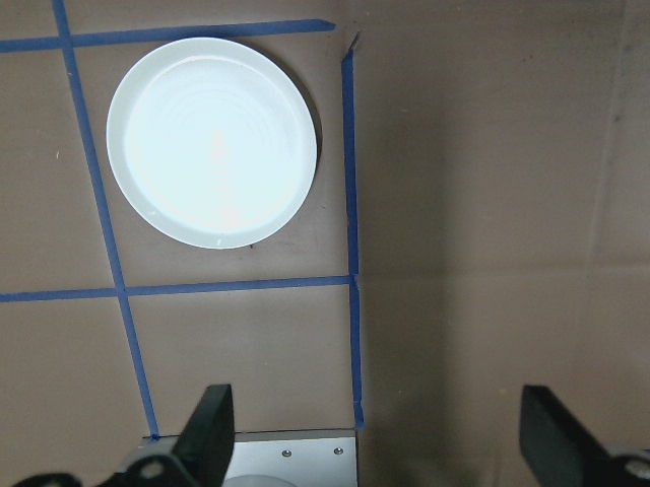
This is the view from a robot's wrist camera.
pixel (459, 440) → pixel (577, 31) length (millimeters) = 440
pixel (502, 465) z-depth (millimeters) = 559
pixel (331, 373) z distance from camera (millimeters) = 515
